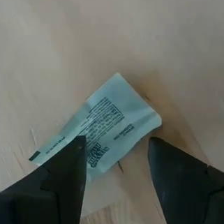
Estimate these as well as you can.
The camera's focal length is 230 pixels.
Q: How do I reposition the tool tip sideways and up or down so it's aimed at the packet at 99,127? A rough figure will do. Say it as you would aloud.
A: Left by nine millimetres, then up by nine millimetres
